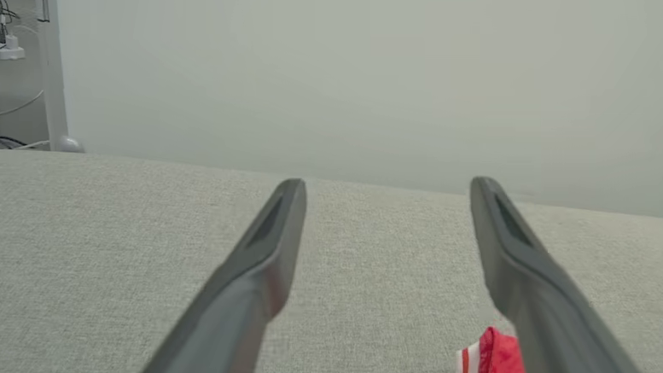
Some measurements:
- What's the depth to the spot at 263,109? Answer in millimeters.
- Approx. 676 mm.
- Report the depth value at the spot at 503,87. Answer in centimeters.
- Approx. 66.3 cm.
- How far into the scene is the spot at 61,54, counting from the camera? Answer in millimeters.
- Approx. 631 mm.
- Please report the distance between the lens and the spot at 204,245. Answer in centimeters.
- Approx. 33.8 cm.
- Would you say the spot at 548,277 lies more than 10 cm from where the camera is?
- No.
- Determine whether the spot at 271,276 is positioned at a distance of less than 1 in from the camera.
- No.
